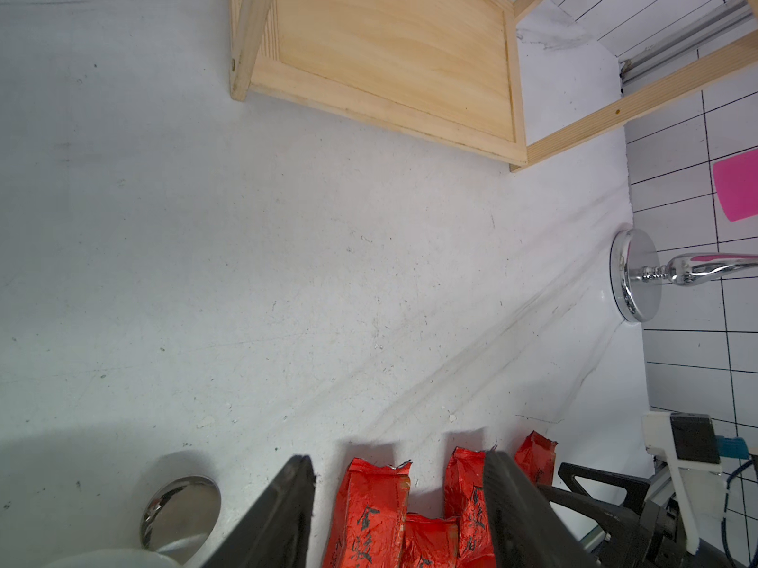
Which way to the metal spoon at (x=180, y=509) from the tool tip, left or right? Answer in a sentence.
That's left.
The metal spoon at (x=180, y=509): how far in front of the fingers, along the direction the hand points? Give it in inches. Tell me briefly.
1.5 inches forward.
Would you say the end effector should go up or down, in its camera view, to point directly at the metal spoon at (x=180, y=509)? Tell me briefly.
Should be down.
